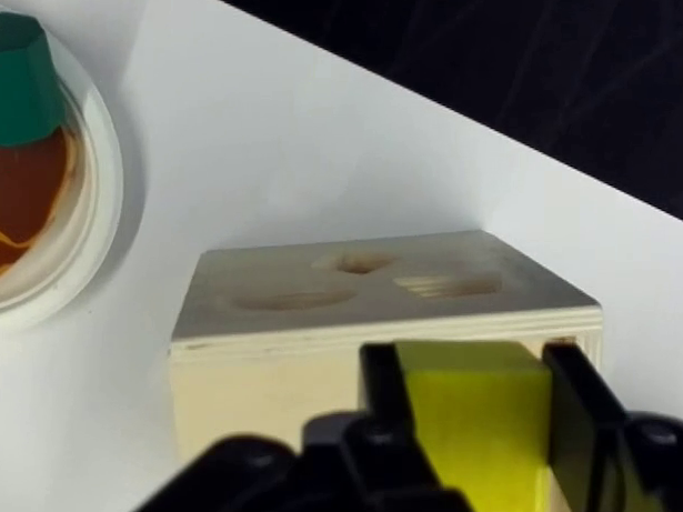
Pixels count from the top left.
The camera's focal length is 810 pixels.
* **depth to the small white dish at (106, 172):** 36.6cm
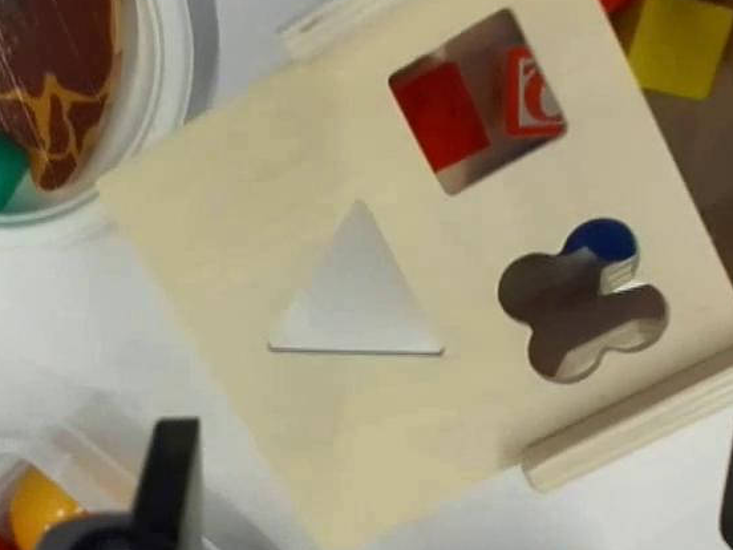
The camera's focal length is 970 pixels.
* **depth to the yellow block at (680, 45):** 35.6cm
